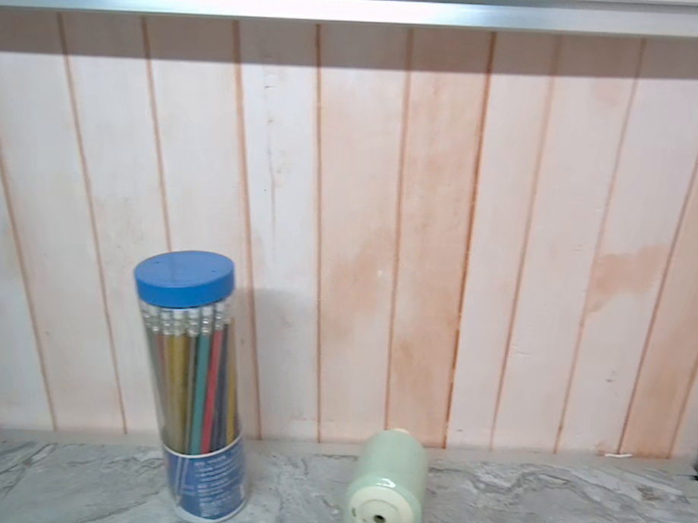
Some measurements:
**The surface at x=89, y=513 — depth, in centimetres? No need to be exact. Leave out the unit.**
43

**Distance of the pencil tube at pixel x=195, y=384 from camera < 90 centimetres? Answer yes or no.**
Yes.

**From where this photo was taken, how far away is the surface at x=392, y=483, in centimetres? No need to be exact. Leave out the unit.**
34

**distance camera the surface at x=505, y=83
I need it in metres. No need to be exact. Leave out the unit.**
0.43

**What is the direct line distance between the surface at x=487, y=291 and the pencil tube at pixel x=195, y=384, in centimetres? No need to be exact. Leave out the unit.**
27

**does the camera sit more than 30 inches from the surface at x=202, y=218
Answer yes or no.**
No.

